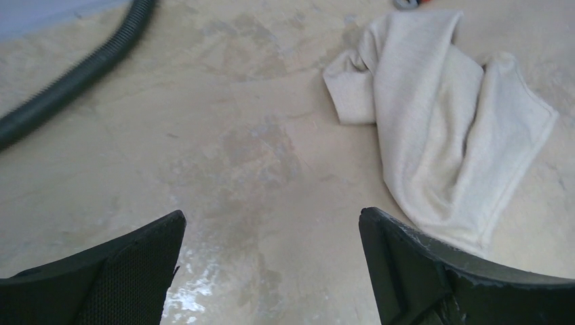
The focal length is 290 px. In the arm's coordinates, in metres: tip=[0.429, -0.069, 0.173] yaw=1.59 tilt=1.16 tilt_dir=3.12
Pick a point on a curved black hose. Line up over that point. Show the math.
Curved black hose: at (43, 106)
Where the gripper would land: (267, 239)
Gap right in the picture ≈ -0.227 m
Gap up in the picture ≈ 0.121 m
Picture right, in the arm's axes = (cos(yaw), sin(yaw)) = (cos(1.59), sin(1.59)) = (-0.019, 1.000)
Picture up, in the arm's axes = (-sin(yaw), cos(yaw)) = (-1.000, -0.019)
Move = gap right * picture right + gap up * picture up = -0.227 * (-0.019, 1.000) + 0.121 * (-1.000, -0.019) = (-0.117, -0.229) m
New position = tip + move = (0.429, -0.069) + (-0.117, -0.229) = (0.312, -0.298) m
Length of the move = sqrt((-0.117)^2 + (-0.229)^2) = 0.257 m
Lined up already (within 0.02 m)? 0.257 >= 0.02, so no
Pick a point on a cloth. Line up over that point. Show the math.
Cloth: at (462, 118)
Where the gripper would land: (267, 239)
Gap right in the picture ≈ 0.205 m
Gap up in the picture ≈ 0.126 m
Picture right, in the arm's axes = (cos(yaw), sin(yaw)) = (cos(1.59), sin(1.59)) = (-0.019, 1.000)
Picture up, in the arm's axes = (-sin(yaw), cos(yaw)) = (-1.000, -0.019)
Move = gap right * picture right + gap up * picture up = 0.205 * (-0.019, 1.000) + 0.126 * (-1.000, -0.019) = (-0.130, 0.203) m
New position = tip + move = (0.429, -0.069) + (-0.130, 0.203) = (0.299, 0.134) m
Length of the move = sqrt((-0.130)^2 + 0.203^2) = 0.241 m
Lined up already (within 0.02 m)? 0.241 >= 0.02, so no
